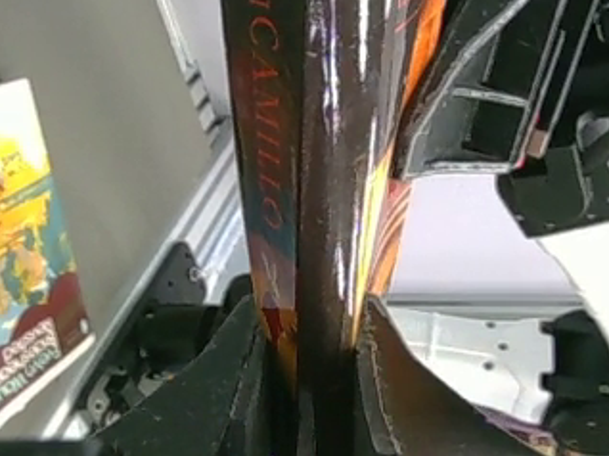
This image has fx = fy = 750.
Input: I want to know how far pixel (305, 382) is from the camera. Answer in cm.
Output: ~10.9 cm
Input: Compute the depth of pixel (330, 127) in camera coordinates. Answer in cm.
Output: ~8.9 cm
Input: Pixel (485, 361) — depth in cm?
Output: ~55.1 cm
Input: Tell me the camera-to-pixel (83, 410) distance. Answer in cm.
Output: ~57.6 cm
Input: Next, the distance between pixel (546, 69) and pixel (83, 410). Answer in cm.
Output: ~45.8 cm
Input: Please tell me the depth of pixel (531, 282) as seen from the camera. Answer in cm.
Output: ~89.2 cm
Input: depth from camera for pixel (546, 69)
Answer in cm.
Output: ~24.3 cm
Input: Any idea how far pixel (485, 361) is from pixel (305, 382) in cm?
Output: ~46.8 cm
